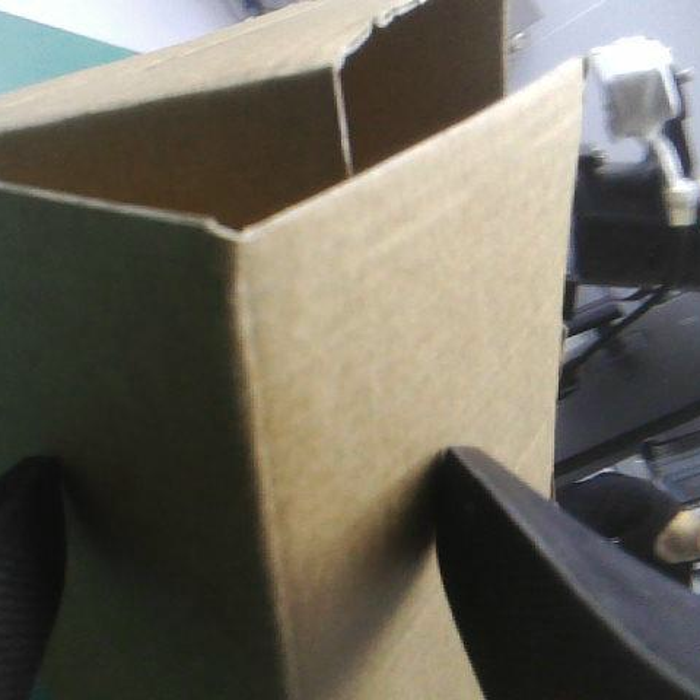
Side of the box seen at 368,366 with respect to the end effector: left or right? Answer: Right.
